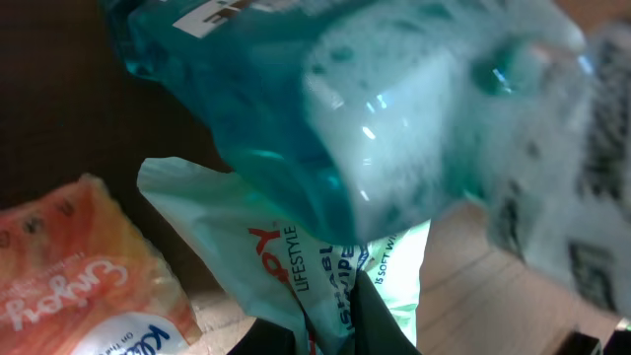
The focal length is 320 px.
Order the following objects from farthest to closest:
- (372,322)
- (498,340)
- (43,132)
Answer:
(498,340) → (43,132) → (372,322)

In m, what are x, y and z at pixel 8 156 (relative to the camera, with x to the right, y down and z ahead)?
(-0.107, -0.008, 0.110)

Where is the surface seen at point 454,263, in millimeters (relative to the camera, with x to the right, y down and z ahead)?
(102, 64, 238)

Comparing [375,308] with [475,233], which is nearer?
[375,308]

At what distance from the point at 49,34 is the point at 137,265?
0.091 m

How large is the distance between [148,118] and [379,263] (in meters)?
0.109

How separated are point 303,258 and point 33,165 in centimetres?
10.9

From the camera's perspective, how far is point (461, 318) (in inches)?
9.56

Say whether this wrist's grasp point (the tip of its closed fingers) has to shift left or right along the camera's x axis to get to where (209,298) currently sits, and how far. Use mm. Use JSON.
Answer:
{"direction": "left", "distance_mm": 48}

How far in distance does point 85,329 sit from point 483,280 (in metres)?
0.264

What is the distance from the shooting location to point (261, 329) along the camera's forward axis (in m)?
0.062

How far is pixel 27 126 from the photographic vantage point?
112mm

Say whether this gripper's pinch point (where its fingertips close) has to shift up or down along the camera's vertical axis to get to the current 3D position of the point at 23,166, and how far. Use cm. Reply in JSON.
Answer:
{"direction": "up", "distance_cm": 3.8}

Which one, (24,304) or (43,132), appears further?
(43,132)

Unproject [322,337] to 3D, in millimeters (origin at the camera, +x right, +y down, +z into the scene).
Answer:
(1, 35, 69)

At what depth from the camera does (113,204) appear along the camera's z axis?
0.102 meters

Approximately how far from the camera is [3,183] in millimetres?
109

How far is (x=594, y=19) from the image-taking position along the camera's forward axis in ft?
1.217

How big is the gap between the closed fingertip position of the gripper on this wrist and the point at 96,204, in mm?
72

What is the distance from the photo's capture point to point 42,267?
0.303ft

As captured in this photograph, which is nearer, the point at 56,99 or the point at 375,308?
the point at 375,308

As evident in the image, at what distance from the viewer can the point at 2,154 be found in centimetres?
10.9

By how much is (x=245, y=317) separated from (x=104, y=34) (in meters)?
0.137

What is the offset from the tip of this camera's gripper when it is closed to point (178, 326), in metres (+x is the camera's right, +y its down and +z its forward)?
(-0.048, 0.018, 0.016)

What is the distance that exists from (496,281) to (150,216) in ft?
0.881

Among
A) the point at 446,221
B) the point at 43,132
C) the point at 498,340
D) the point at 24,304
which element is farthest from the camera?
the point at 498,340

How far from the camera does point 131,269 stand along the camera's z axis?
103mm
